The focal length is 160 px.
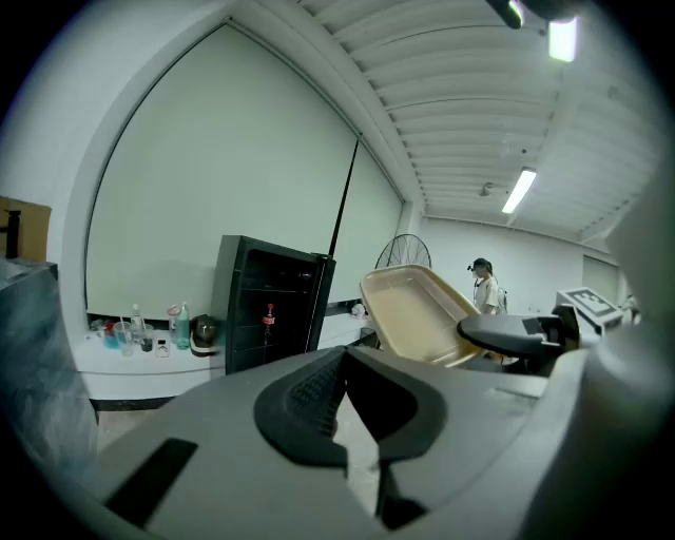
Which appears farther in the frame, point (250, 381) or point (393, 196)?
point (393, 196)

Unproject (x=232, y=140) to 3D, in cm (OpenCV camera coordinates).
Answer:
(-66.6, -81.4, 72.7)

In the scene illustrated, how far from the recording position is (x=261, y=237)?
1.017 meters

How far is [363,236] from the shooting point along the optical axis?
2035mm

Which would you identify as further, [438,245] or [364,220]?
[438,245]

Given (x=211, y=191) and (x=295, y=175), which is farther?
(x=295, y=175)

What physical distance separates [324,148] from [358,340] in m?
2.238

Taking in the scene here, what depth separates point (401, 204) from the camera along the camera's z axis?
3.041 metres

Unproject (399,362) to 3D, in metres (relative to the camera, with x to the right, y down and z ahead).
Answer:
(0.035, 0.053, 0.080)

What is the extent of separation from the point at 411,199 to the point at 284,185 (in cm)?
283.2

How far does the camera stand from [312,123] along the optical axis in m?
1.140

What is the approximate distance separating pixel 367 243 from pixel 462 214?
10.345 ft

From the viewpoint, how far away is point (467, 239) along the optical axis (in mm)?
3377

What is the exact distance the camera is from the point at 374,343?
2231 millimetres

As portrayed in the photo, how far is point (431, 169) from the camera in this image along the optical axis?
2.327m

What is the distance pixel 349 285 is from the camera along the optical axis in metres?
1.927

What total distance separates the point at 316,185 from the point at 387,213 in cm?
162.5
